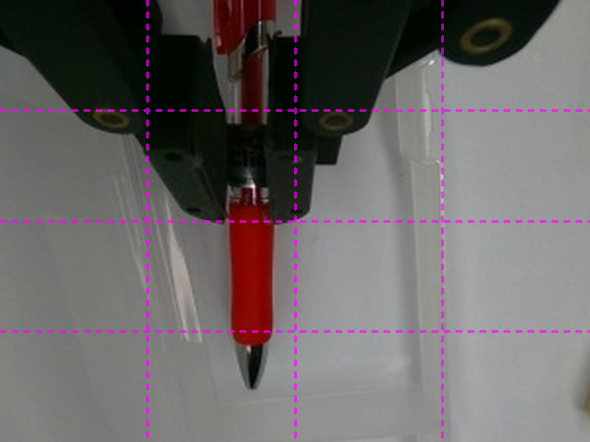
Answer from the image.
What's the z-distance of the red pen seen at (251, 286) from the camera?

9.5 cm

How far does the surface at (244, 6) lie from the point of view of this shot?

8.0 cm

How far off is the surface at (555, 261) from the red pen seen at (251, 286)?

9.0 cm

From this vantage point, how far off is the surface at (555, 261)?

12.4 cm

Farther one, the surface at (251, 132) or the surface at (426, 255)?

the surface at (426, 255)

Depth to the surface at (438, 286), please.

12.6 cm

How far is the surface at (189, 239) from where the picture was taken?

12.4 cm

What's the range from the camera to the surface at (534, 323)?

12.9 cm

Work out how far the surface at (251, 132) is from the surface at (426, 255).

6.7 cm

